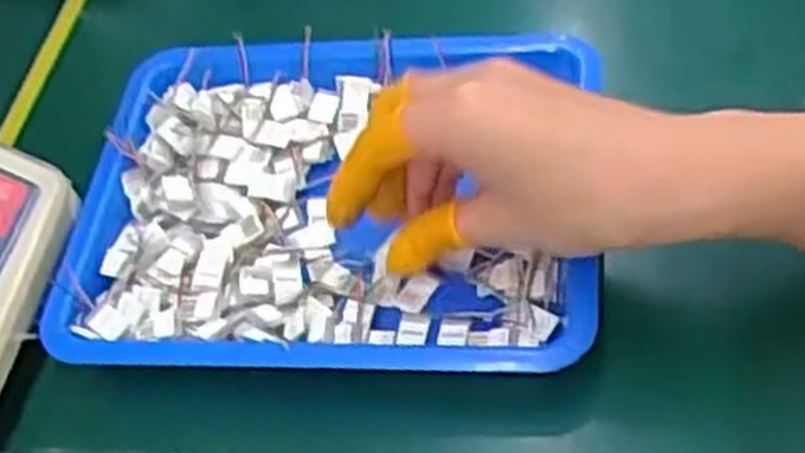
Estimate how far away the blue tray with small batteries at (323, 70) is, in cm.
43.0
